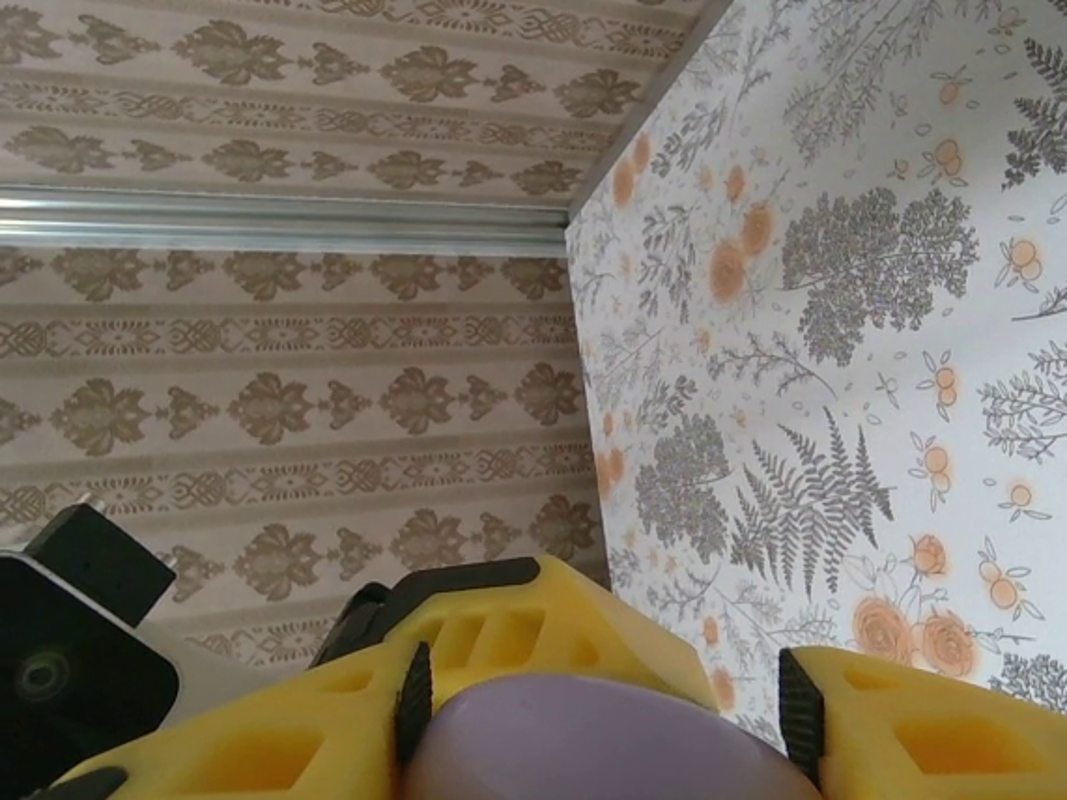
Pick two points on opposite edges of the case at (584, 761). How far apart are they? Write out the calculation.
True size: about 4.0 cm
Endpoints: (412, 761), (787, 761)
Size in pixels = 787 - 412 = 375 px
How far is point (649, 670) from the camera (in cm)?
9.6
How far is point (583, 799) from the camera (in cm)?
6.7
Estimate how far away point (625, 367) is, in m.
0.63
